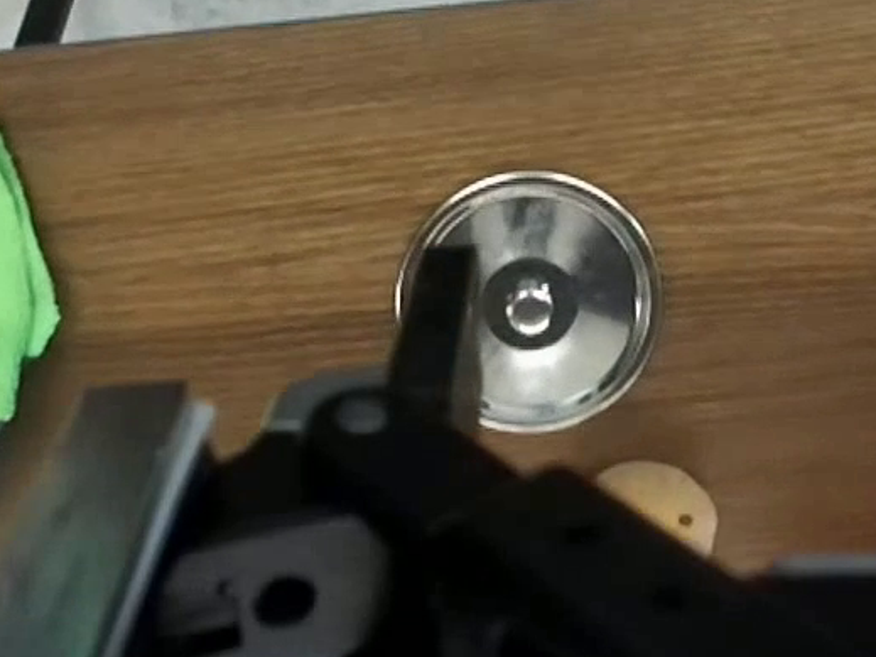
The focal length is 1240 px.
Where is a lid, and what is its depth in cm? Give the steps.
Position in the image: (562, 328)
Endpoints: (459, 193), (617, 398)
Span in pixels = sqrt((617 - 459)^2 + (398 - 193)^2) = 259 px
Physical span ≈ 9.8 cm
Distance from the camera = focal length * physical span / span in pixels = 1240 * 9.8 / 259 = 46.9 cm
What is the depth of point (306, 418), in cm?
11.2
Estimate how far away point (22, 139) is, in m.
0.442
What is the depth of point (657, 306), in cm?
46.3
